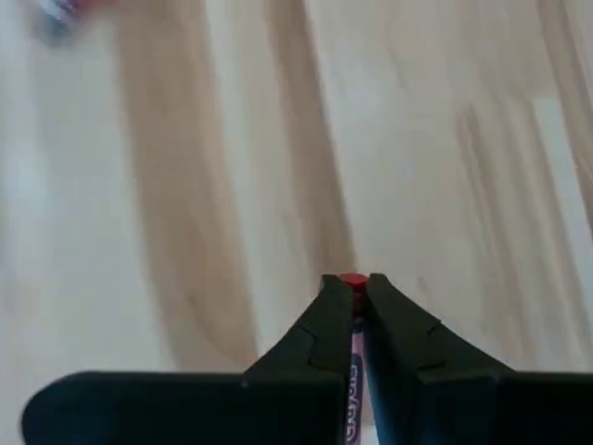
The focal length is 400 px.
Quick one: depth of pixel <9, 393>? Measure in mm.
Answer:
186 mm
Quick one: depth of pixel <466, 263>? Measure in mm.
Answer:
151 mm
Quick one: depth of pixel <122, 50>? Measure in mm.
Answer:
187 mm
Quick one: depth of pixel <1, 142>? Measure in mm.
Answer:
196 mm
Quick one: depth of pixel <483, 310>? Measure in mm.
Answer:
149 mm
Quick one: depth of pixel <376, 62>? Measure in mm.
Answer:
163 mm
